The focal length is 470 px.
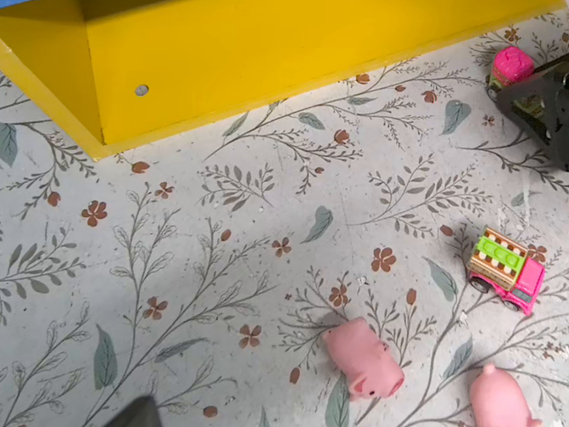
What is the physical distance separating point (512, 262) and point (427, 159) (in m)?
0.099

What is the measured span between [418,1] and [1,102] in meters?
0.331

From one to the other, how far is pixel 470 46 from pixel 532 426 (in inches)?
10.51

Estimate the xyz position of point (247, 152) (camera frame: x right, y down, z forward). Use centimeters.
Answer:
(-2.4, -4.3, 35.7)

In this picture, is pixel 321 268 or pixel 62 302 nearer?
pixel 321 268

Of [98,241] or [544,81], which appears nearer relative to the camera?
[544,81]

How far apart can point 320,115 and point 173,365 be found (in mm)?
182

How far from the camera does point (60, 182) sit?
371 millimetres

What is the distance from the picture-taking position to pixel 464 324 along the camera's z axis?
289 mm

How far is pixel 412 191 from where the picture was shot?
12.79 inches

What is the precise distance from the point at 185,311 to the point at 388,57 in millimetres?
225

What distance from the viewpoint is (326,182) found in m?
0.338

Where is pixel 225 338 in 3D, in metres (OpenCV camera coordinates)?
(-0.032, 0.069, 0.313)

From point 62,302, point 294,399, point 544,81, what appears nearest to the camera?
point 544,81

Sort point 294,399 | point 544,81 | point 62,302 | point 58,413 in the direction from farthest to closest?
point 62,302 → point 58,413 → point 294,399 → point 544,81

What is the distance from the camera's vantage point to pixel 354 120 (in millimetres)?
353

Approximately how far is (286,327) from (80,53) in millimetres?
236

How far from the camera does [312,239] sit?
32.5cm

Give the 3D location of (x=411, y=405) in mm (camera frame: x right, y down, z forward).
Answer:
(77, 104, 280)

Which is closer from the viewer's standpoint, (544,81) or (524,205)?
(544,81)

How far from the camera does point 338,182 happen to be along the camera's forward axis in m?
0.336

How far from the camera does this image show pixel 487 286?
29.3cm

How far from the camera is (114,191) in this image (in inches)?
14.25
